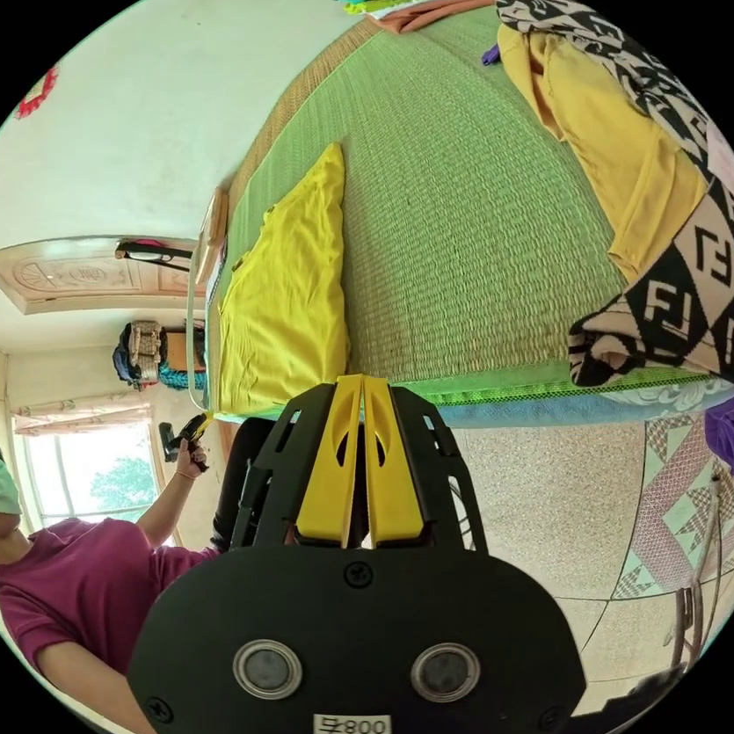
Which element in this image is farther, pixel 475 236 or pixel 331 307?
pixel 331 307

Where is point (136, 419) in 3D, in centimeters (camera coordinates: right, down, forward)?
(-267.5, 56.2, 201.8)

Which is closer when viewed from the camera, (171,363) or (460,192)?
(460,192)

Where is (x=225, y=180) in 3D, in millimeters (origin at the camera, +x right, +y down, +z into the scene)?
(-629, -869, 821)

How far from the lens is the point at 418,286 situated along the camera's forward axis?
0.715ft

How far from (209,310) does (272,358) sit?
86.0cm

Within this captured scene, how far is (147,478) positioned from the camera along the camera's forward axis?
208.1 centimetres

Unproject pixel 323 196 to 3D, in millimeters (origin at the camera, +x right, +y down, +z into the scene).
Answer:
(-59, -246, 303)

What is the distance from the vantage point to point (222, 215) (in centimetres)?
82.2

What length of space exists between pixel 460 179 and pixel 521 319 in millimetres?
143

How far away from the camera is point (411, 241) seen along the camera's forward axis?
0.22 m

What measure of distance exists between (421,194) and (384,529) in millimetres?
273

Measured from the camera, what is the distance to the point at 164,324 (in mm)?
2010

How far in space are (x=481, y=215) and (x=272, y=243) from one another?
0.43 metres

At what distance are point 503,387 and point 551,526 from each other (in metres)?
0.73

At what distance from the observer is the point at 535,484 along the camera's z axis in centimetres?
56.2

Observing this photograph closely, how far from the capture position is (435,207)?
202 mm

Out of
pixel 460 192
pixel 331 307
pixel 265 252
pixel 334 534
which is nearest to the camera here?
pixel 334 534

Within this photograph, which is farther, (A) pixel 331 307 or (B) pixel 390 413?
(A) pixel 331 307

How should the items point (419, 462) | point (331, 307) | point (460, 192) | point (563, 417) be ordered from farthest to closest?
point (331, 307)
point (460, 192)
point (563, 417)
point (419, 462)

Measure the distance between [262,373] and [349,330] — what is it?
10.56 inches

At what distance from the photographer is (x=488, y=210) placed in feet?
0.54

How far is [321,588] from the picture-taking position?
0.04 metres
